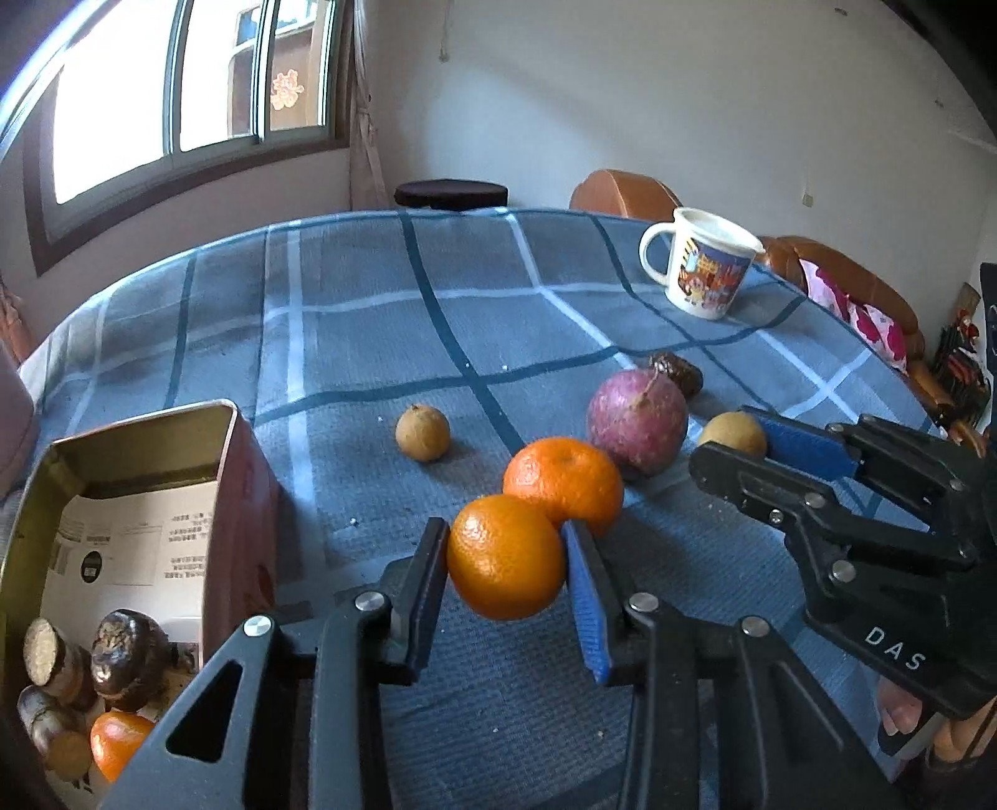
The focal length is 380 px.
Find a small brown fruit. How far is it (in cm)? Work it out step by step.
Position in the image: (422, 432)
Endpoints: (397, 423), (450, 444)
Span in the image = √((450 − 397)² + (444 − 423)²) = 57 px
True span ≈ 2.6 cm
Distance from the camera = focal length × true span ÷ span in the image = 380 × 2.6 ÷ 57 = 17.3 cm
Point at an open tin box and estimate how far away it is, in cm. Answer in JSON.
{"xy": [231, 474], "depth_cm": 10.7}
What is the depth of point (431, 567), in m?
0.094
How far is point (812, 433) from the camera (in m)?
0.109
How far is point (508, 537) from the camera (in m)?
0.104
